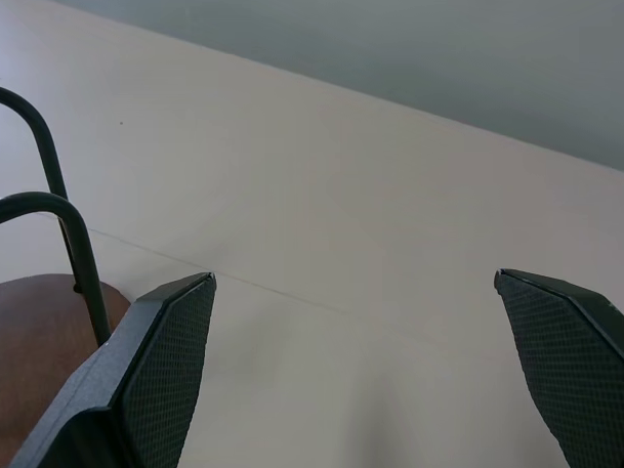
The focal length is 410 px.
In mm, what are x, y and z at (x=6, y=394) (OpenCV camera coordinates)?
(-141, 74, 185)

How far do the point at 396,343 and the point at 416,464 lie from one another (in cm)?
7.1

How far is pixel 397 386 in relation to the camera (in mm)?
228

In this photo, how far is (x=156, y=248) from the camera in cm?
27.5

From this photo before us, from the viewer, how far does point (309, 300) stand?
0.881ft

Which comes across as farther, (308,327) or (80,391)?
(308,327)

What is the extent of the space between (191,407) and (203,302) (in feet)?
0.07

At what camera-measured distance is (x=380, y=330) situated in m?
0.26

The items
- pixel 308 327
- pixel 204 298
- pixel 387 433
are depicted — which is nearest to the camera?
pixel 204 298

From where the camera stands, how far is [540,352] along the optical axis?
84 mm

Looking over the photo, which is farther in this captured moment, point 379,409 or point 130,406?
point 379,409

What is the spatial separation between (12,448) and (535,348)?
8.06 inches

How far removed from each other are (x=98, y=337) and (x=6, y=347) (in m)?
0.07

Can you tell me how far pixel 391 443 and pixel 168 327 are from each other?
17.2 centimetres

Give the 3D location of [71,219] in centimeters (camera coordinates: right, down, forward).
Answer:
(-7.5, -0.4, 12.6)

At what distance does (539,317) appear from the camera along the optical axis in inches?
3.33

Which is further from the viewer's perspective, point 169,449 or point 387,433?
point 387,433

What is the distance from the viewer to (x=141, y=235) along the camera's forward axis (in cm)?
28.1

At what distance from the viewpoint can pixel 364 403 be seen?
0.715 feet

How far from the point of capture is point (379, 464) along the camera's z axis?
196 mm

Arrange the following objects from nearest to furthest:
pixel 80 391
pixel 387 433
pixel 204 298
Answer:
pixel 80 391 → pixel 204 298 → pixel 387 433

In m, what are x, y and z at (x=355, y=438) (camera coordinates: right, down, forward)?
(0.022, 0.103, 0.203)

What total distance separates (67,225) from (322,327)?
0.16 m
